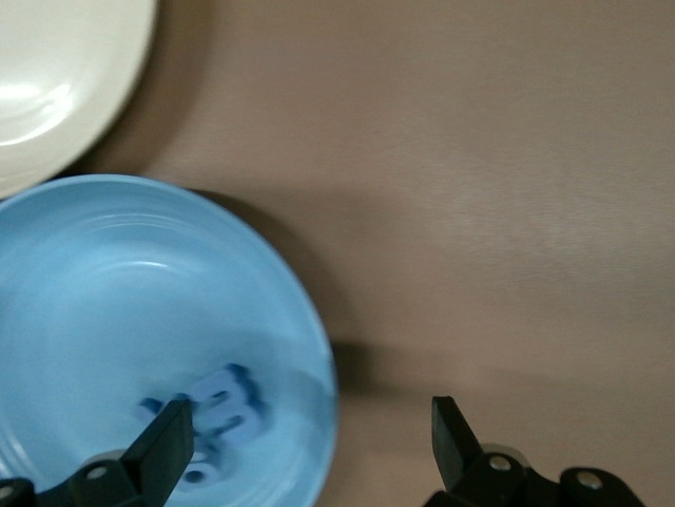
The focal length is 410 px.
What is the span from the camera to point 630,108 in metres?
0.18

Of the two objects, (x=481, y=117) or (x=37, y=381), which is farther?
(x=37, y=381)

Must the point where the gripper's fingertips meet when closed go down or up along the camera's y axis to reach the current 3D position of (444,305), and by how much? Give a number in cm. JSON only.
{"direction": "up", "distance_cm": 3.6}

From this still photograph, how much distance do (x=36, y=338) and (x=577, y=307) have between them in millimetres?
265

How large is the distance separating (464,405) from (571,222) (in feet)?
0.33

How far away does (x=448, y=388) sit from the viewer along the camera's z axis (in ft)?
0.65

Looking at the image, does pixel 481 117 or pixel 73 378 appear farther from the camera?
pixel 73 378

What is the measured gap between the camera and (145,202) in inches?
7.10

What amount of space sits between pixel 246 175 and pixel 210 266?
0.05m

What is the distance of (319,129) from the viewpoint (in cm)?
18.9

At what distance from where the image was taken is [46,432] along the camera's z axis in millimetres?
208

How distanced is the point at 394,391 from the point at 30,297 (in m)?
0.18

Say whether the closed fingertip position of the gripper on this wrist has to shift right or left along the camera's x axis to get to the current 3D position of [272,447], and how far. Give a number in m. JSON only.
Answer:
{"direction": "left", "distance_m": 0.022}

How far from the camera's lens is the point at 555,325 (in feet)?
0.63

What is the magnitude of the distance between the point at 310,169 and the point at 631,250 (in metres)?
0.15

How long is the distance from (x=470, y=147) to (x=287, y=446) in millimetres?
165

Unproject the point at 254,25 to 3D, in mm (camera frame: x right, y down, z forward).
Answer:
(-39, -106, 187)

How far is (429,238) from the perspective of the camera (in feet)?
0.63

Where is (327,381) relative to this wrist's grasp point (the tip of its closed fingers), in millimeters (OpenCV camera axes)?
(5, -5, 14)

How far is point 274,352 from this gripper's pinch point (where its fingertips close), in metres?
0.04

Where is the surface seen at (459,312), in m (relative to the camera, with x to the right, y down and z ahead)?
(0.057, 0.027, 0.193)

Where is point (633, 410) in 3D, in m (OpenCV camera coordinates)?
(0.140, 0.074, 0.193)

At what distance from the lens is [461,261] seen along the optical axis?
19.1 centimetres

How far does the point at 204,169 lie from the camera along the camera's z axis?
19.5 centimetres
